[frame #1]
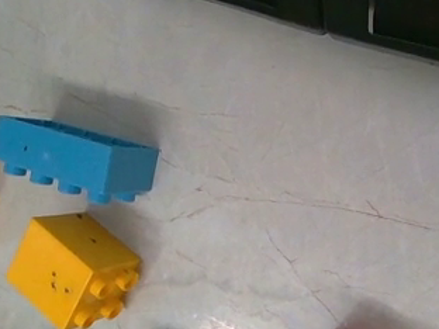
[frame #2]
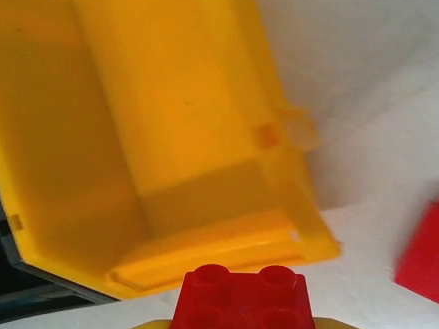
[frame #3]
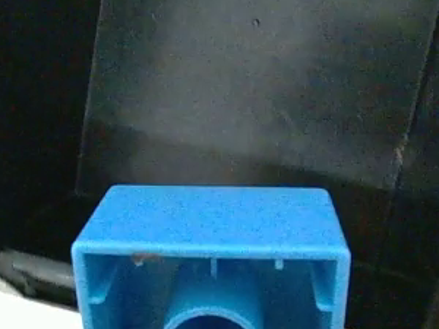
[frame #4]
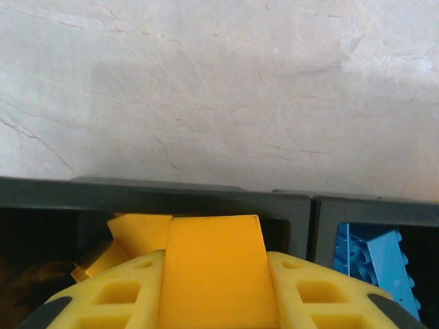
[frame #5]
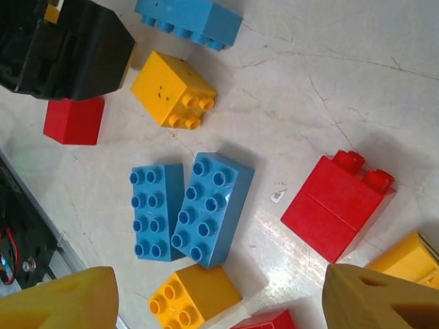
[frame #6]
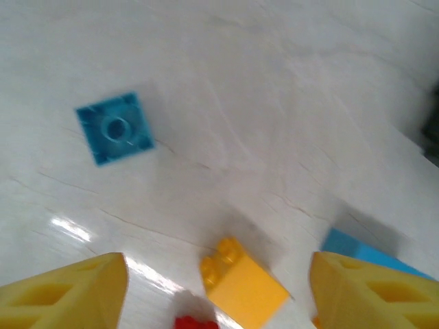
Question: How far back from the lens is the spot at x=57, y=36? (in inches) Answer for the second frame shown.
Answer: The spot at x=57, y=36 appears at a camera distance of 8 inches.

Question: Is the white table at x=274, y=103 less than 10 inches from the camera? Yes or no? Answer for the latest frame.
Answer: Yes

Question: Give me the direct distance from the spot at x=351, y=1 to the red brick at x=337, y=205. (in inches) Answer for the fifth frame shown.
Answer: Going straight from the spot at x=351, y=1 to the red brick at x=337, y=205 covers 4 inches.

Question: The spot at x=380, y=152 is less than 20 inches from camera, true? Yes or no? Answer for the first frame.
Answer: Yes

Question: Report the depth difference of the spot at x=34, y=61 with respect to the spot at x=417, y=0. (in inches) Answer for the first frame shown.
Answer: With the spot at x=417, y=0 set to zero depth, the spot at x=34, y=61 sits at 5 inches.

